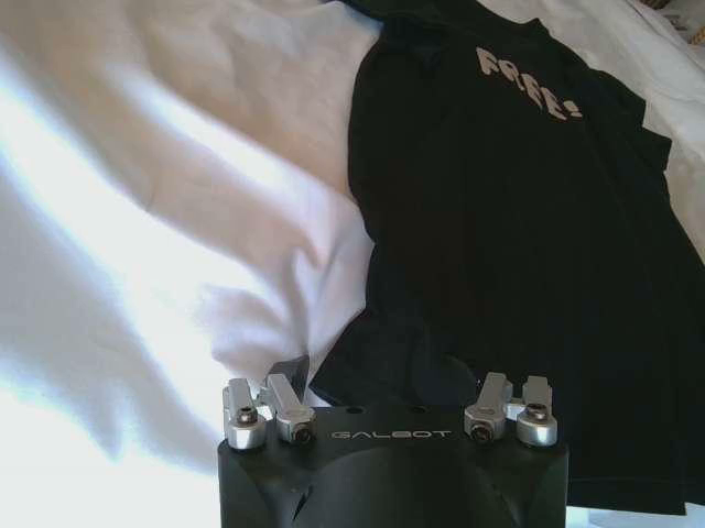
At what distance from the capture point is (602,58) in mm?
872

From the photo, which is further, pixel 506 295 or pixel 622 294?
pixel 622 294

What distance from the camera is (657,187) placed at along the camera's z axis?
508 millimetres

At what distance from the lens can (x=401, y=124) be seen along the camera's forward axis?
0.346m

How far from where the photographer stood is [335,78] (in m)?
0.347

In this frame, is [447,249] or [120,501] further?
[447,249]

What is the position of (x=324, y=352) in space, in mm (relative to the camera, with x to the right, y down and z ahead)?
(-15, 43, 225)

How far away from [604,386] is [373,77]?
0.285 meters

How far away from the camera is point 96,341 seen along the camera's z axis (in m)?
0.183

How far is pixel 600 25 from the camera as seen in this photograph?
1030 millimetres

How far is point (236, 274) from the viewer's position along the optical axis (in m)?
0.218

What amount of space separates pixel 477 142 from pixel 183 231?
0.289 meters

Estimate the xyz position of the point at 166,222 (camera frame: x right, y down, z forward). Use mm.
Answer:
(-90, -23, 208)

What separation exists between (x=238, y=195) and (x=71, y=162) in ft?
0.267

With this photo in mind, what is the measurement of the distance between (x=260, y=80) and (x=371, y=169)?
0.343 ft

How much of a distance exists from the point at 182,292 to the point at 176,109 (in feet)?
0.373

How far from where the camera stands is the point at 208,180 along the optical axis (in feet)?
0.789

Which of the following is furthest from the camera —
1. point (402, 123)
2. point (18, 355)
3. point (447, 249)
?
point (402, 123)

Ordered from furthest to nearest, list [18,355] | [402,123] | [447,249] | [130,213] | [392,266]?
1. [402,123]
2. [447,249]
3. [392,266]
4. [130,213]
5. [18,355]

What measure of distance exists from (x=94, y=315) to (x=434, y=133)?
292mm

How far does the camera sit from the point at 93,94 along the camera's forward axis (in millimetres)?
233

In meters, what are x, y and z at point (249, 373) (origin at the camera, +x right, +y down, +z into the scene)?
(-0.049, 0.049, 0.204)

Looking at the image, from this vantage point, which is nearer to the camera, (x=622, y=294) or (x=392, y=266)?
(x=392, y=266)
